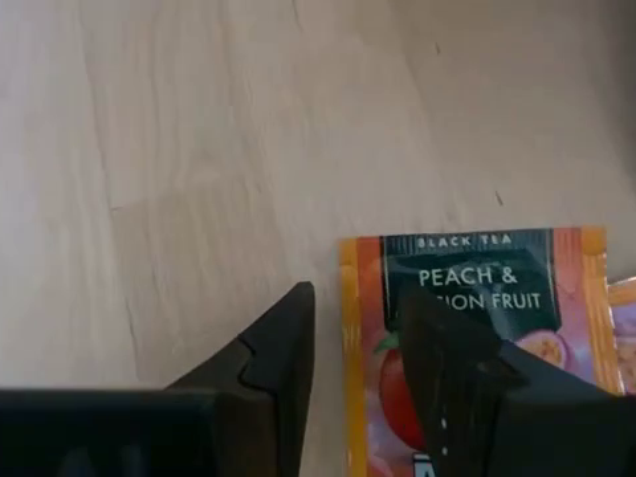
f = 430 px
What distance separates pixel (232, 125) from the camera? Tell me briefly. The image puts pixel (232, 125) at a depth of 0.127 m.
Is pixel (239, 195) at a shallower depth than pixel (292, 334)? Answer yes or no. no
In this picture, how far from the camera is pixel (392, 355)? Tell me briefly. Pixel (392, 355) is at a depth of 0.105 m.
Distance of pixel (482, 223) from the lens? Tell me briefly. Pixel (482, 223) sits 0.116 m from the camera.
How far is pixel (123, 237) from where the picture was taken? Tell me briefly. Measured from the camera, pixel (123, 237) is 0.123 m away.
